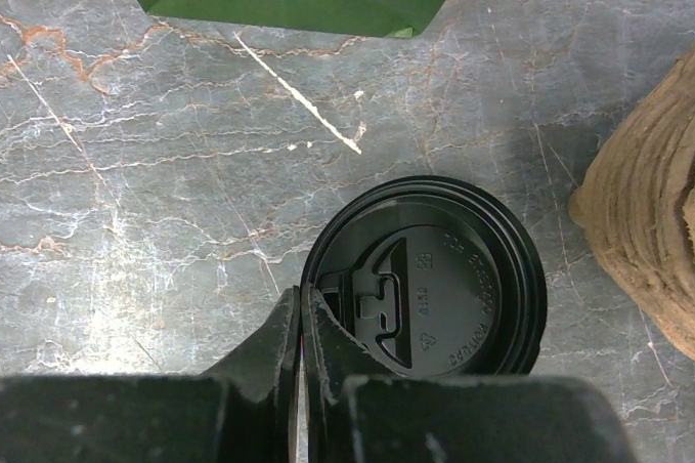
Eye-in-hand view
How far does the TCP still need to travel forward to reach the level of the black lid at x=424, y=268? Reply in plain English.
In the gripper's forward direction, the gap from the tips to the black lid at x=424, y=268 measures 0.019 m.
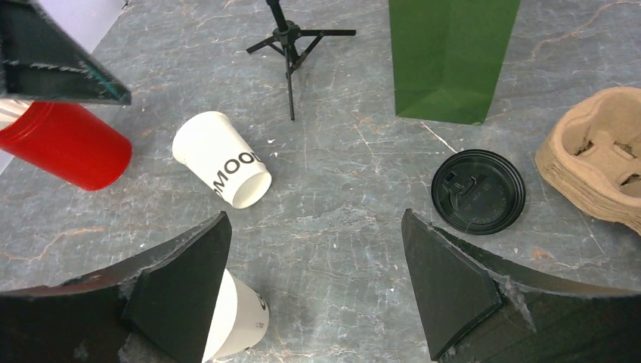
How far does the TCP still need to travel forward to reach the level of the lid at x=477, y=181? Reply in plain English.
In the gripper's forward direction, the gap from the tips to the lid at x=477, y=181 measures 0.145 m.
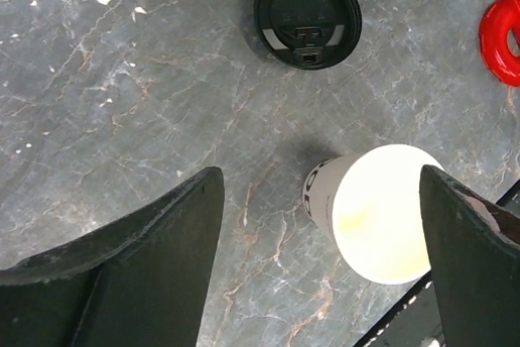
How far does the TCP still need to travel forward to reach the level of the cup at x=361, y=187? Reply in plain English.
In the gripper's forward direction, the gap from the tips to the cup at x=361, y=187 measures 0.060 m.
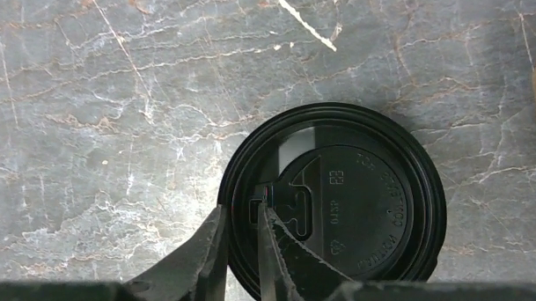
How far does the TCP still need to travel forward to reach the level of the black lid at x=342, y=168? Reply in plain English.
In the gripper's forward direction, the gap from the tips to the black lid at x=342, y=168 measures 0.022 m.
